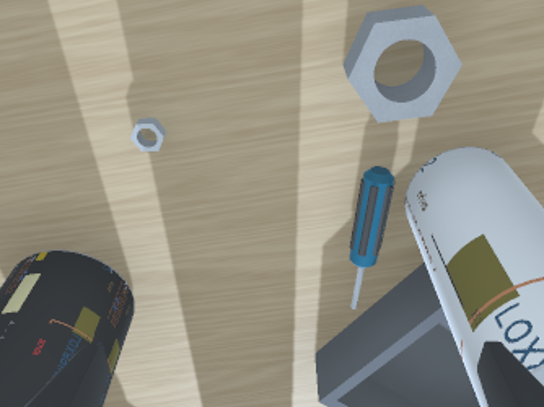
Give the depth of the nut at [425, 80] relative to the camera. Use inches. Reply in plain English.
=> Somewhere near 8.2in.
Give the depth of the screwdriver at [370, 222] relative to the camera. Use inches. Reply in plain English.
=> Somewhere near 9.5in.
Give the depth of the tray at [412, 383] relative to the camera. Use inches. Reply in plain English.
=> Somewhere near 12.5in.
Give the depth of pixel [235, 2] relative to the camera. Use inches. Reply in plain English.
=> Somewhere near 8.2in.
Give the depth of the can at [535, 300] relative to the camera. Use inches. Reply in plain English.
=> Somewhere near 5.7in.
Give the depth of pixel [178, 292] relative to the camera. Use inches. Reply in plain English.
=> Somewhere near 11.2in.
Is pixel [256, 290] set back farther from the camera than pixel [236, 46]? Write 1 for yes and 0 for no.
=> 1
